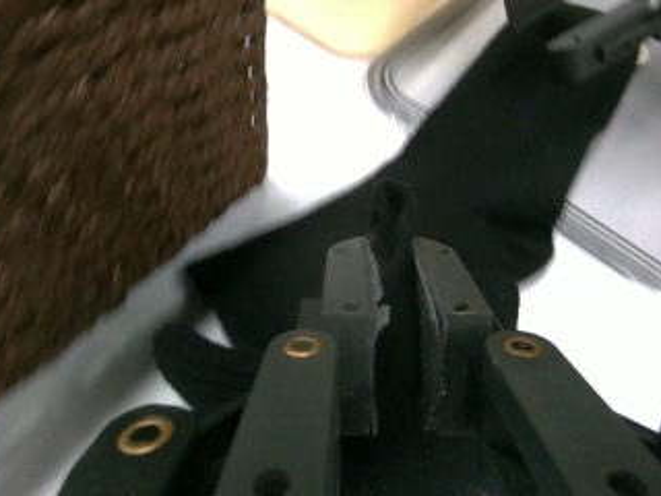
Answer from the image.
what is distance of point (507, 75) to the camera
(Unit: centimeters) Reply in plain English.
23.6 centimeters.
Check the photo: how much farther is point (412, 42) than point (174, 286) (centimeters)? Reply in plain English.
Point (412, 42) is farther by 8.3 centimeters.
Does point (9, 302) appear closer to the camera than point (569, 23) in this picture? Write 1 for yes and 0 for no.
1
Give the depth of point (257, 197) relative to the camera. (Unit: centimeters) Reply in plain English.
I'd estimate 19.9 centimeters.
